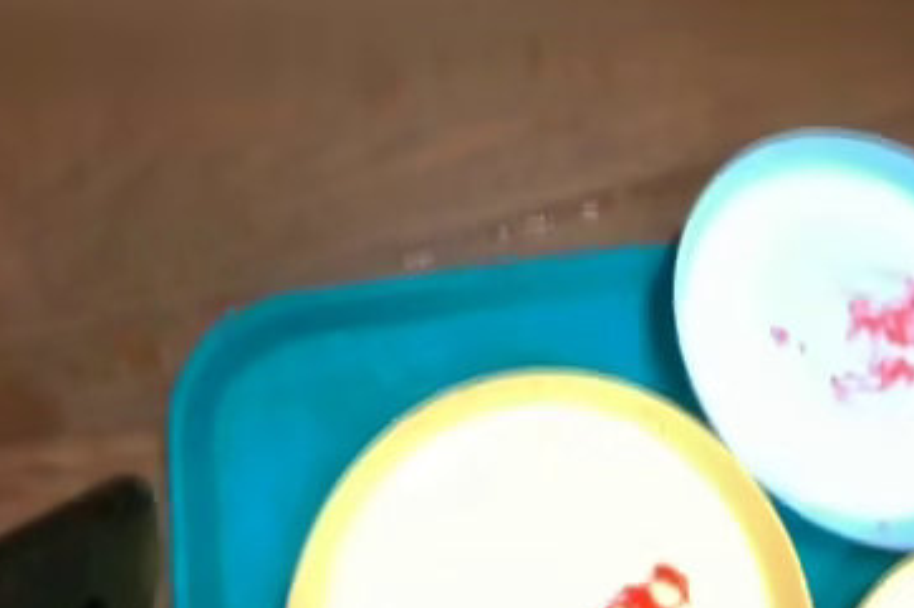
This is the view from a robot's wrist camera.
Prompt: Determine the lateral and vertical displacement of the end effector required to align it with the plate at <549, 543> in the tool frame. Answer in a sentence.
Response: The sideways and vertical offset from the gripper's axis to the plate at <549, 543> is 0.4 cm to the left and 17.1 cm down.

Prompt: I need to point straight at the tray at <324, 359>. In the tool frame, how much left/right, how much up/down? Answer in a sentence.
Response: The alignment correction needed for the tray at <324, 359> in gripper coordinates is 9.5 cm to the left and 11.9 cm down.

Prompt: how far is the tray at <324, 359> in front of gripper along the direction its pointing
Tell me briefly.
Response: About 20.3 cm.

